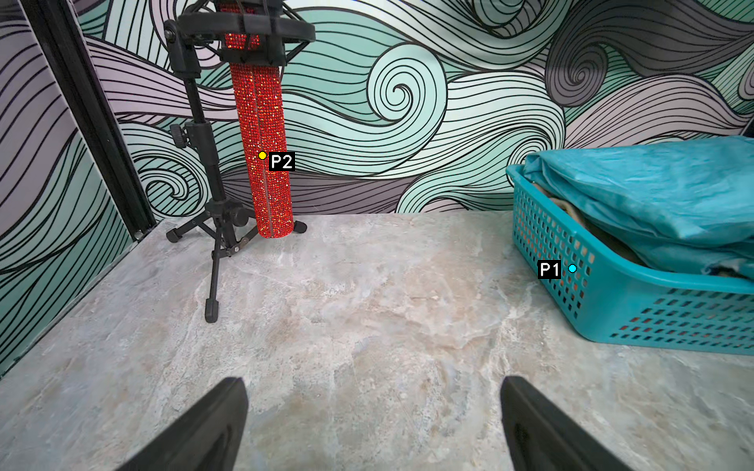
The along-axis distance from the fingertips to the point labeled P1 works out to 16.7 cm.
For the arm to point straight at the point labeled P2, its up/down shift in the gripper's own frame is 3.7 cm up.
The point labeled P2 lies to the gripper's left.
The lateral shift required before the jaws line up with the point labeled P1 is 20.5 cm to the right.
